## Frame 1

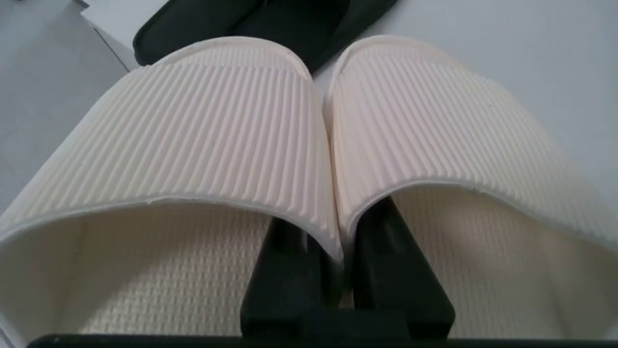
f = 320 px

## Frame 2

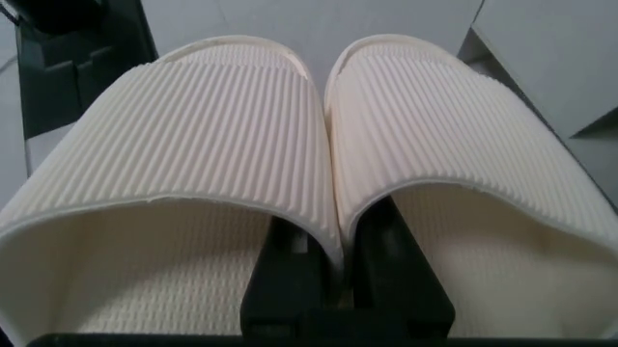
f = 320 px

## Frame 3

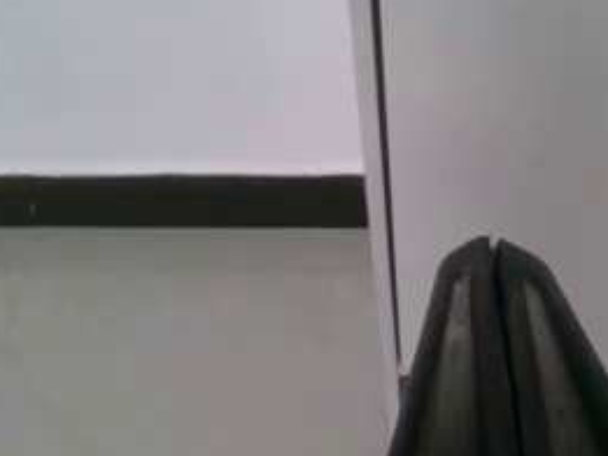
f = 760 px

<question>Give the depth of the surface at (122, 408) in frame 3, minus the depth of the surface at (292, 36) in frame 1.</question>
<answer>28.5 cm</answer>
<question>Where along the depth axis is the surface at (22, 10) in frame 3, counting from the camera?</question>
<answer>60.2 cm</answer>
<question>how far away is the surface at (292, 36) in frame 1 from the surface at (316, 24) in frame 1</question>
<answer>3.2 cm</answer>
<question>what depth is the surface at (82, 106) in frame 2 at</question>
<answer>88.2 cm</answer>
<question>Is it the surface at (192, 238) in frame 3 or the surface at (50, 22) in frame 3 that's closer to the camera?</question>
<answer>The surface at (50, 22) in frame 3</answer>
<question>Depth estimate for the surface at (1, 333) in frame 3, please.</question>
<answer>68.4 cm</answer>
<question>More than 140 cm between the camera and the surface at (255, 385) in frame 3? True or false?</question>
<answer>False</answer>
